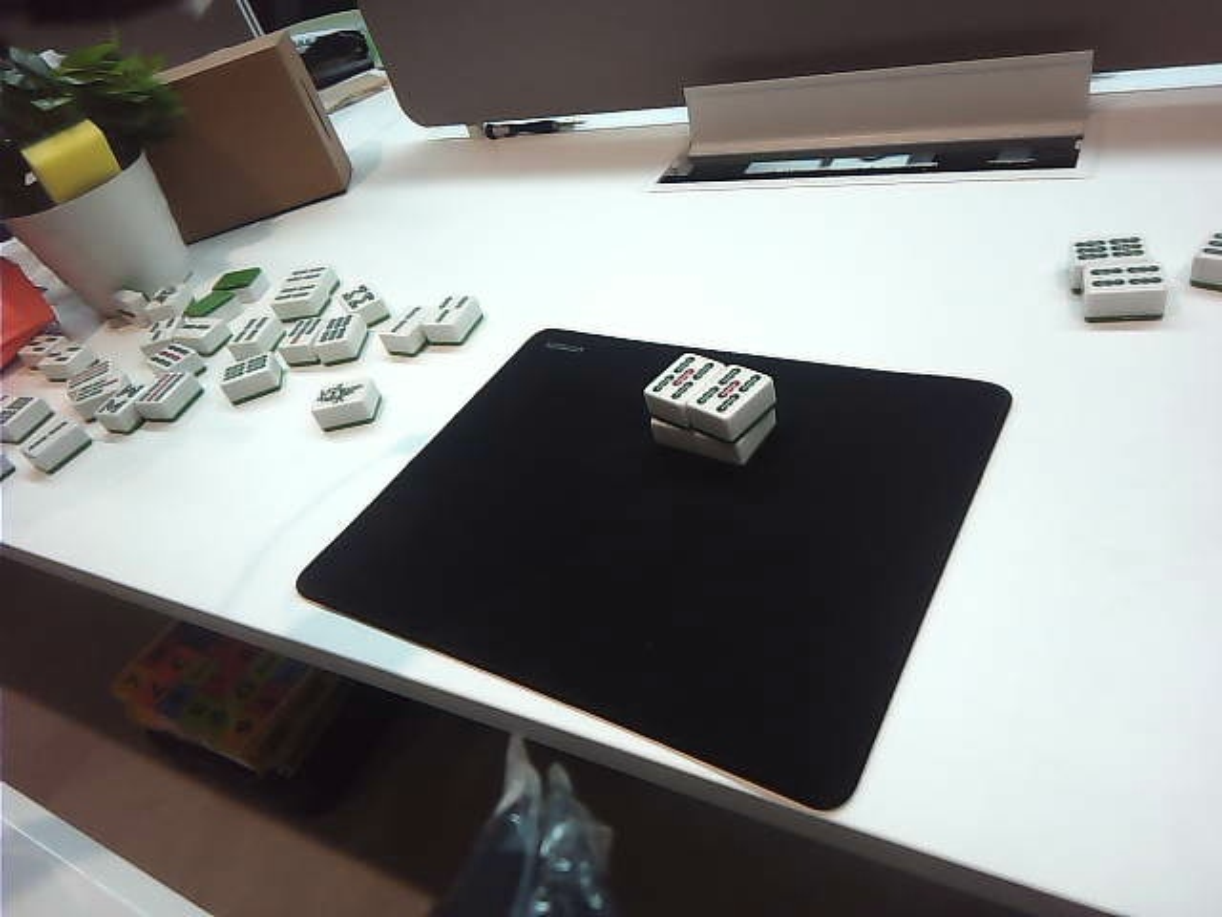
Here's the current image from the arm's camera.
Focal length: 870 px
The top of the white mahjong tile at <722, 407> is 5 cm above the table.
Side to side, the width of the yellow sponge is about 7 cm.
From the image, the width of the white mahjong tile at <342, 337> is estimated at 4 cm.
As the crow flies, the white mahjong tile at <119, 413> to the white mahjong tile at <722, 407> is 55 cm.
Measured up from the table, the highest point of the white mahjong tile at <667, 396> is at 5 cm.
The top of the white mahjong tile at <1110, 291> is 2 cm above the table.
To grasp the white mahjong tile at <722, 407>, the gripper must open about 5 cm.
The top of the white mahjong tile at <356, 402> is 2 cm above the table.
